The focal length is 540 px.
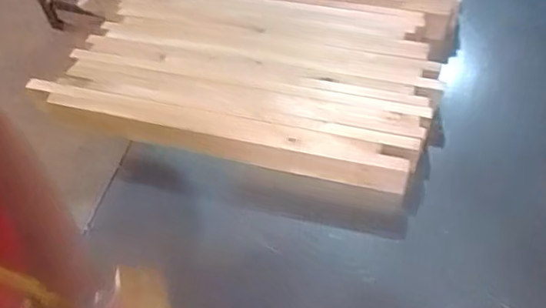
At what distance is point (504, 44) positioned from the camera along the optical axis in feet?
2.885

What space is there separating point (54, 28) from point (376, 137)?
2.050 meters

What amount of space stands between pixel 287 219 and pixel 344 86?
0.678 feet

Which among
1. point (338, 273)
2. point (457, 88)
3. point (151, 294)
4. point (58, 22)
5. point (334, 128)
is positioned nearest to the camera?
point (151, 294)

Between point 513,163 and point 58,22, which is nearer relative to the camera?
point 513,163

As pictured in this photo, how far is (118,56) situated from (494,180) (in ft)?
1.868

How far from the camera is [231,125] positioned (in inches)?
27.94

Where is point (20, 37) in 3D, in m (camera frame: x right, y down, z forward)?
(-1.112, -0.513, 2.357)

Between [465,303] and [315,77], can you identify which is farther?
[315,77]

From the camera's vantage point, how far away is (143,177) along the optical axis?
28.81 inches

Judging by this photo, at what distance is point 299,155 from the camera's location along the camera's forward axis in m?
0.680

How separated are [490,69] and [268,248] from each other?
47.2 cm

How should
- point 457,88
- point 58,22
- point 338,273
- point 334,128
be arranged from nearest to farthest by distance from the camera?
point 338,273
point 334,128
point 457,88
point 58,22

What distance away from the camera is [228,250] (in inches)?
25.58

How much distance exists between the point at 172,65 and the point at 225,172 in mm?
185

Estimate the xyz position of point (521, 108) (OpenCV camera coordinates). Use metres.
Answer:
(0.363, -0.067, 0.784)

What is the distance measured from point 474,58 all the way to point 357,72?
0.747 feet

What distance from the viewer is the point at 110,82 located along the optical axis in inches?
30.81

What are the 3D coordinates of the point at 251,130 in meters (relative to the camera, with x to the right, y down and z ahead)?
(-0.028, -0.031, 0.703)

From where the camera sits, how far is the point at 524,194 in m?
0.673

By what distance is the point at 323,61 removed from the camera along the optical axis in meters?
0.789

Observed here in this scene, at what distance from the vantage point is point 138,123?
2.406 feet

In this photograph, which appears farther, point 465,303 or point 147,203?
point 147,203
